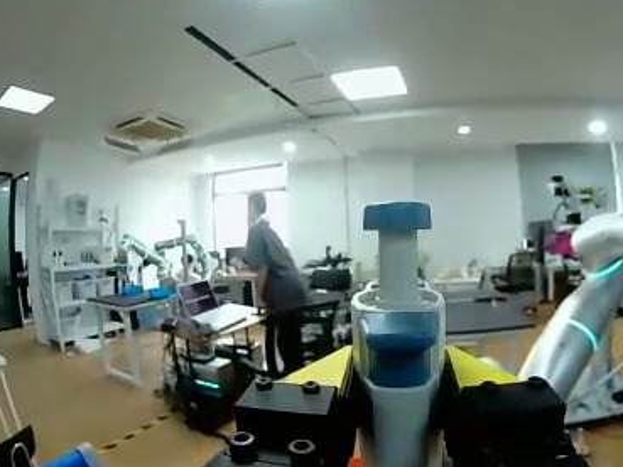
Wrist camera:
Prompt: From this vantage point, how far off is pixel [503, 255]? Roughly is fine. Answer in a sentence.
Response: Pixel [503, 255] has a depth from the camera of 4.6 meters.

Prompt: From this vantage point, how far off is pixel [438, 144]? Roughly is fine. Answer in a sentence.
Response: Pixel [438, 144] has a depth from the camera of 4.7 meters.

Prompt: From this vantage point, how far off is pixel [598, 152]? Roughly is fine. Answer in a sentence.
Response: Pixel [598, 152] has a depth from the camera of 4.1 meters.

